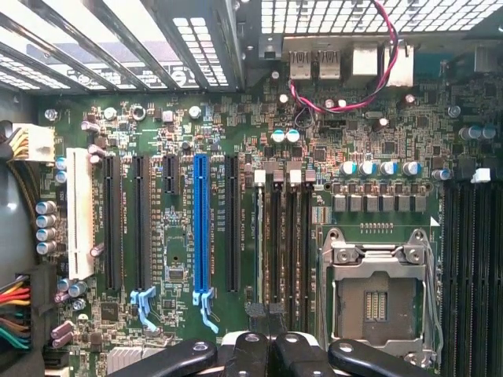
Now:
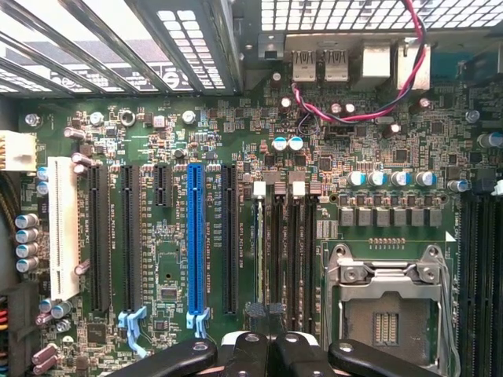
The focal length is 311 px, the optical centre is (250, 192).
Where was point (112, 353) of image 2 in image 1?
[124, 329]
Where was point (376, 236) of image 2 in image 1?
[367, 221]
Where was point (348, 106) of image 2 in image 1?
[340, 102]
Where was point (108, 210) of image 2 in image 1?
[120, 198]
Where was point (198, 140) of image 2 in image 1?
[203, 133]
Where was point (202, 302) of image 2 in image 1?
[207, 282]
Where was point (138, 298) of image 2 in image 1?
[148, 279]
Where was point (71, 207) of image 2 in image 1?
[87, 195]
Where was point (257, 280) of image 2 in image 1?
[257, 261]
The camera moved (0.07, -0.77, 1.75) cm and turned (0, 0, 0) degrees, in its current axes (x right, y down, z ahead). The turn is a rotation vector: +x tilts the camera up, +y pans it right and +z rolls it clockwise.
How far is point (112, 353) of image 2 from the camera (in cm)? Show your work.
In image 1: (124, 329)
Lens distortion: small
Without the rotation = (124, 329) rotated by (0, 0, 0) degrees = (124, 329)
Shift in y = 329 - 353 = -24 px
Pixels from centre = 329 - 192 = 137 px
Depth = (focal length · move down - pixels from centre · move ahead) / shift = (311 · (-0.77) - 137 · 1.75) / (-24) = (-239.47 - 239.75) / (-24) = -479.22 / (-24) = 20.0 cm
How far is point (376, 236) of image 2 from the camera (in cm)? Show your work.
In image 1: (367, 221)
Lens distortion: small
Without the rotation = (367, 221) rotated by (0, 0, 0) degrees = (367, 221)
Shift in y = 221 - 236 = -15 px
Pixels from centre = 221 - 192 = 29 px
Depth = (focal length · move down - pixels from centre · move ahead) / shift = (311 · (-0.77) - 29 · 1.75) / (-15) = (-239.47 - 50.75) / (-15) = -290.22 / (-15) = 19.3 cm
